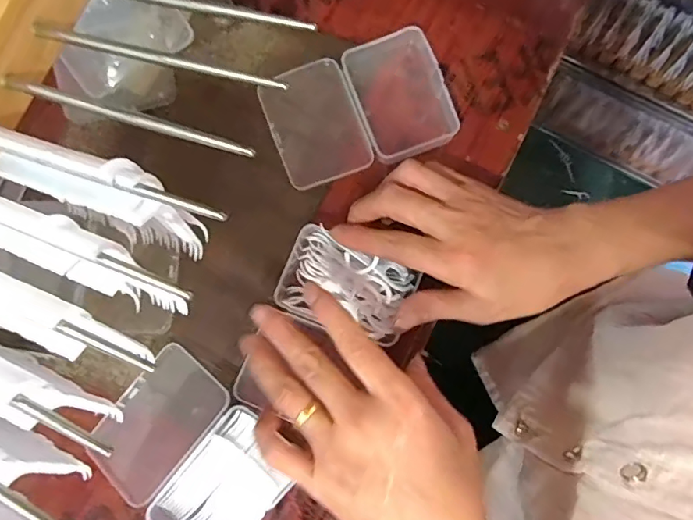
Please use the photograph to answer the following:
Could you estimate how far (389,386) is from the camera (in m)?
0.262

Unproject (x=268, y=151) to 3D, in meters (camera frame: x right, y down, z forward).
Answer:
(-0.055, -0.078, 0.362)

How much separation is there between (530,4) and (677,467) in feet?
1.099

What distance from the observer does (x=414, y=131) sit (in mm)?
376

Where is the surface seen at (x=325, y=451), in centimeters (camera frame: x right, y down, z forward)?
(-1.1, 10.1, 26.6)

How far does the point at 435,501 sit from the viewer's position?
242mm

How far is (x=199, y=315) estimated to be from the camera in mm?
342

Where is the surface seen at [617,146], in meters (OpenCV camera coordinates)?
(0.541, -0.227, 1.012)

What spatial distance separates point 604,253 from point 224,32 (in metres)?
0.316

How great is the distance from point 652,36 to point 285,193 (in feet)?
2.430

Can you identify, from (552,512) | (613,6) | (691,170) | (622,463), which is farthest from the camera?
(691,170)

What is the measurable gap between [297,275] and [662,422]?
227 mm

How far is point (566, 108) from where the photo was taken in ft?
3.294

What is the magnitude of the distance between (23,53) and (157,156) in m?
0.147

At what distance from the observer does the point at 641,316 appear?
0.401 m

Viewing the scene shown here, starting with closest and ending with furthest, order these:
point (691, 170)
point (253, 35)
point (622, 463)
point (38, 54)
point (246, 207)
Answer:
point (38, 54) → point (622, 463) → point (246, 207) → point (253, 35) → point (691, 170)

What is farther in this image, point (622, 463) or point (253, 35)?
point (253, 35)

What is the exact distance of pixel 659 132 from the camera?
3.042ft

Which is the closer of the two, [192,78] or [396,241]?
[396,241]

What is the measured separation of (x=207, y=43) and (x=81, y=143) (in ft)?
0.396

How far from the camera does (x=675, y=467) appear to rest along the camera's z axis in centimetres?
24.3

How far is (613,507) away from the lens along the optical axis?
0.263 m

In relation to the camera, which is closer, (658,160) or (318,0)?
(318,0)
